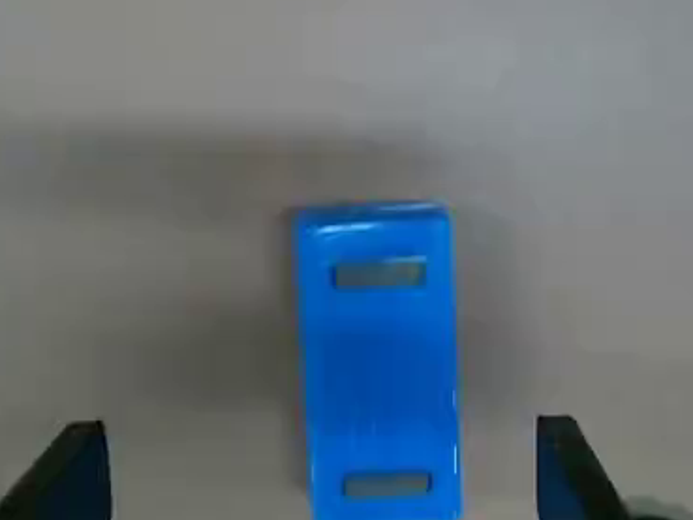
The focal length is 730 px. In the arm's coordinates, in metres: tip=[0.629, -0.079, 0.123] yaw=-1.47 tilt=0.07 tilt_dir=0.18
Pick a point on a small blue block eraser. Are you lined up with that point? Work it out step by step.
Small blue block eraser: pixel (370, 363)
Going straight down, the gripper lands at: (345, 321)
Error right in the picture ≈ 0.008 m
Error up in the picture ≈ -0.015 m
Picture right, in the arm's axes = (cos(yaw), sin(yaw)) = (cos(-1.47), sin(-1.47)) = (0.101, -0.995)
Picture up, in the arm's axes = (-sin(yaw), cos(yaw)) = (0.995, 0.101)
Move = error right × picture right + error up × picture up = 0.008 × (0.101, -0.995) + (-0.015) × (0.995, 0.101) = (-0.014, -0.009) m
Target = tip + move = (0.629, -0.079) + (-0.014, -0.009) = (0.615, -0.088) m
Length of the move = √((-0.014)² + (-0.009)²) = 0.017 m
Lined up (within 0.02 m)? 0.017 < 0.02, so yes
